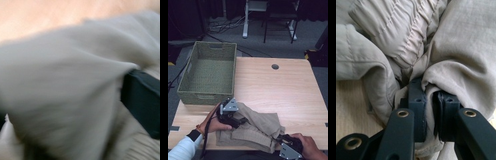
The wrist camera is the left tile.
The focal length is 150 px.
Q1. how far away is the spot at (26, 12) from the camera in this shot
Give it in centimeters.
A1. 27.9 cm

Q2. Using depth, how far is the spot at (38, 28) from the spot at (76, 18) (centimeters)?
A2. 7.8 cm

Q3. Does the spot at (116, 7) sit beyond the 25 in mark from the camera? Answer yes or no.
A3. No

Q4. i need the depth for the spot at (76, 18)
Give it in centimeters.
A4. 28.4 cm

